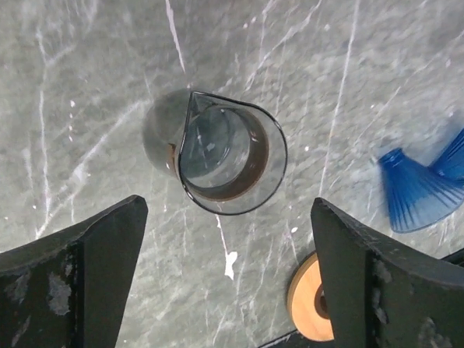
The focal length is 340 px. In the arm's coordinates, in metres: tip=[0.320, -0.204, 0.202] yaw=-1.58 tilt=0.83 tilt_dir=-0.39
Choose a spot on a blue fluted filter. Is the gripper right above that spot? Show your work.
Blue fluted filter: pixel (427, 196)
Where the gripper would land: (161, 157)
Offset right in the picture ≈ 0.293 m
Offset up in the picture ≈ -0.049 m
Picture right, in the arm's axes = (cos(yaw), sin(yaw)) = (cos(-1.58), sin(-1.58)) = (-0.009, -1.000)
Picture up, in the arm's axes = (-sin(yaw), cos(yaw)) = (1.000, -0.009)
Move = offset right × picture right + offset up × picture up = 0.293 × (-0.009, -1.000) + (-0.049) × (1.000, -0.009) = (-0.052, -0.293) m
Goal = tip + move = (0.320, -0.204) + (-0.052, -0.293) = (0.268, -0.497) m
Distance to move = √((-0.052)² + (-0.293)²) = 0.298 m
Lined up (within 0.02 m)? 0.298 ≥ 0.02, so no
